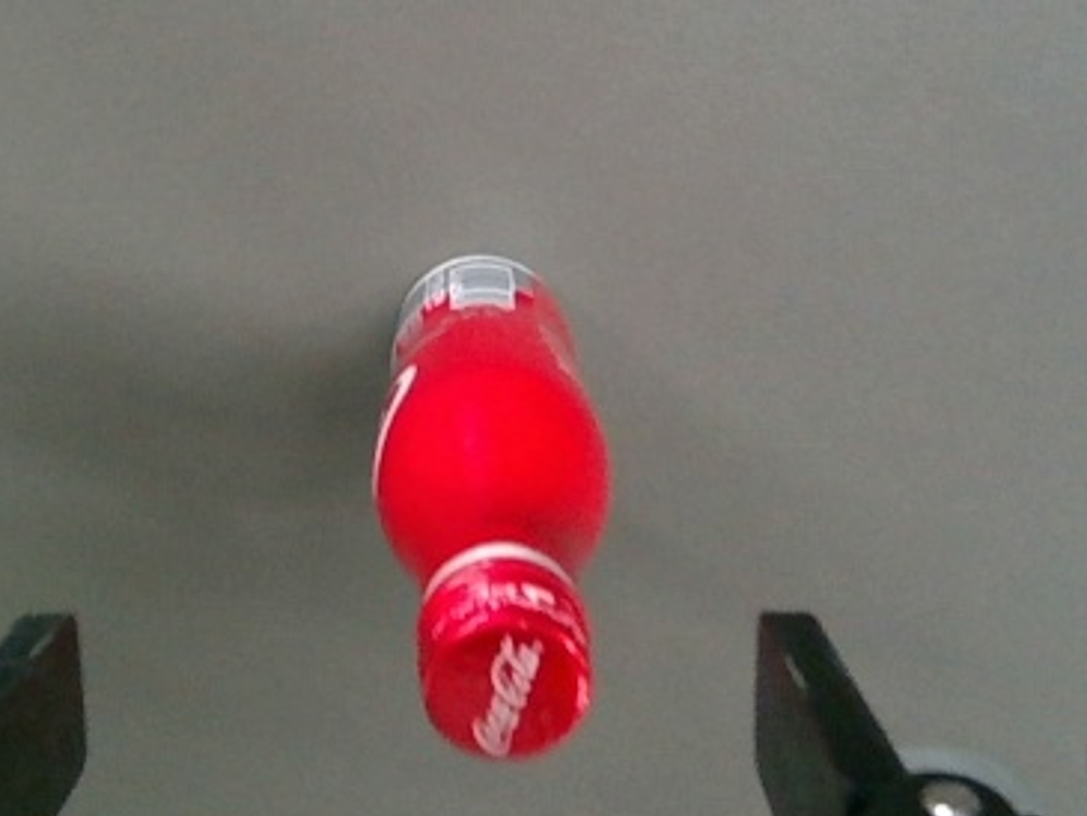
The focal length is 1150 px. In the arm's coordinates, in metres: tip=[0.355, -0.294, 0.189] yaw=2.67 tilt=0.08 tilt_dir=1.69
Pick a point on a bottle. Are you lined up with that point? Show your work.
Bottle: at (492, 516)
Spot straight below the gripper: (411, 495)
Error right in the picture ≈ 0.014 m
Error up in the picture ≈ -0.001 m
Picture right, in the arm's axes = (cos(yaw), sin(yaw)) = (cos(2.67), sin(2.67)) = (-0.891, 0.454)
Picture up, in the arm's axes = (-sin(yaw), cos(yaw)) = (-0.454, -0.891)
Move = error right · picture right + error up · picture up = 0.014 · (-0.891, 0.454) + (-0.001) · (-0.454, -0.891) = (-0.012, 0.007) m
Goal = tip + move = (0.355, -0.294) + (-0.012, 0.007) = (0.343, -0.287) m
Distance to move = √((-0.012)² + 0.007²) = 0.014 m
Lined up (within 0.02 m)? 0.014 < 0.02, so yes
